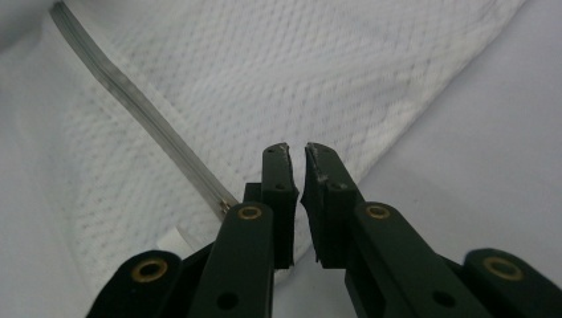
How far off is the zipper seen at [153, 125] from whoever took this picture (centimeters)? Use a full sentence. The distance between the lens and the zipper seen at [153, 125] is 17.2 cm.
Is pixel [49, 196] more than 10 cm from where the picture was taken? Yes.
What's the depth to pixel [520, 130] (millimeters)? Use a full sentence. The z-distance from the camera to pixel [520, 130] is 120 mm.
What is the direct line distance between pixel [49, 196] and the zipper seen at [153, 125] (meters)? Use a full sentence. Between pixel [49, 196] and the zipper seen at [153, 125], the distance is 0.078 m.
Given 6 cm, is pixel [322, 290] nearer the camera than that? No.
